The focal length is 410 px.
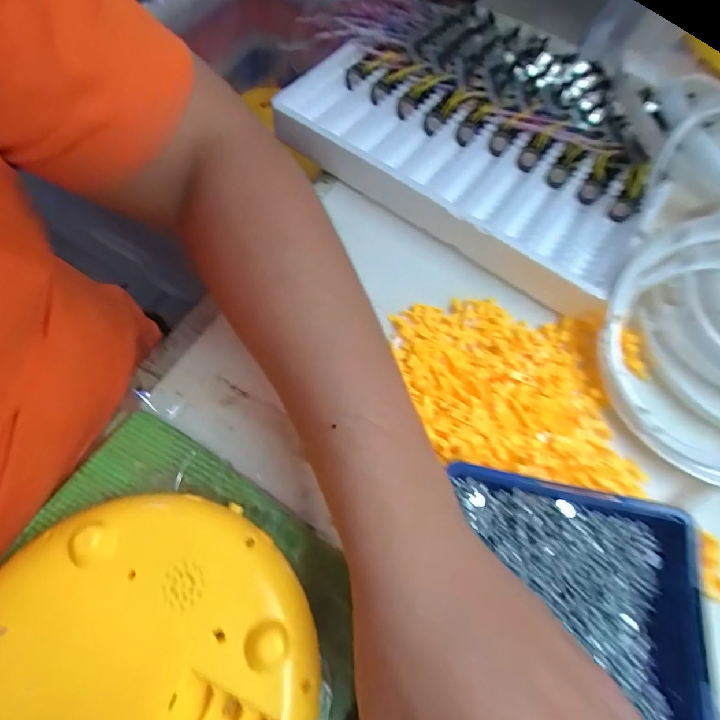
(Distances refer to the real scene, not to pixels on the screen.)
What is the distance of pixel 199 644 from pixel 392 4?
0.597 m

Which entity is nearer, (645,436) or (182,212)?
(182,212)

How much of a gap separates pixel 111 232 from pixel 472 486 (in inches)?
29.70

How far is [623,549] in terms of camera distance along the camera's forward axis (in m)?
0.237

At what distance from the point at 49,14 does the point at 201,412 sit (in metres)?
0.221

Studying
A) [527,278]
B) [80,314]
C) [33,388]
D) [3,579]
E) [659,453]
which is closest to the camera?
[3,579]

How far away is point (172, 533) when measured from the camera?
0.705 ft

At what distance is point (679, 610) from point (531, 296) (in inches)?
9.12

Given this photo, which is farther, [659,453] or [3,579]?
[659,453]

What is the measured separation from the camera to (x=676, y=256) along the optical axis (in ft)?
1.075

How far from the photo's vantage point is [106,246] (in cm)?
73.2

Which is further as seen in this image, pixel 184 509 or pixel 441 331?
pixel 441 331

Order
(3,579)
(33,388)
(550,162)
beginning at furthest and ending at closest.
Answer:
(550,162), (33,388), (3,579)

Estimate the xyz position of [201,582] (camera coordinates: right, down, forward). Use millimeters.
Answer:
(-80, 112, 205)

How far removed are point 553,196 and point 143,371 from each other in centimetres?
39.2

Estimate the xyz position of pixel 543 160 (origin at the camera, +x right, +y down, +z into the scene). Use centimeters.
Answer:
(17.5, -19.0, 38.9)

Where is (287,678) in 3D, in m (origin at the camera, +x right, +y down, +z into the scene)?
(-0.034, 0.148, 0.191)

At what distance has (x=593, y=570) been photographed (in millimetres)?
236

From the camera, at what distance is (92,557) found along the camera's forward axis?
0.672 ft

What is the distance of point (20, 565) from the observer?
0.201 metres

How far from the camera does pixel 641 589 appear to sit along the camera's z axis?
231 mm

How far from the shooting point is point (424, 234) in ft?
1.239

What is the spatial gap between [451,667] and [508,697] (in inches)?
0.77
